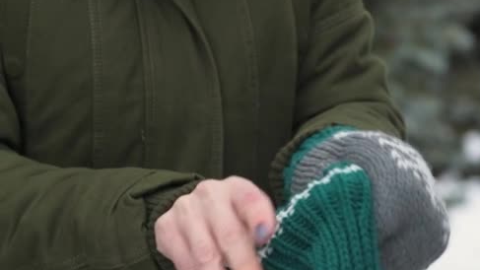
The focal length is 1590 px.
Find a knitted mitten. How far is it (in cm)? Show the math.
Location: (390, 194)
Opposite edges: (321, 131), (442, 251)
Apparent size = √((442 − 321)² + (251 − 131)²) = 170 px
Actual size ≈ 14.0 cm
Depth = focal length × actual size / apparent size = 1590 × 14.0 / 170 = 130.9 cm
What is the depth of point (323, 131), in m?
1.401
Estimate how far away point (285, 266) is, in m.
1.288
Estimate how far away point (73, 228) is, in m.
1.300
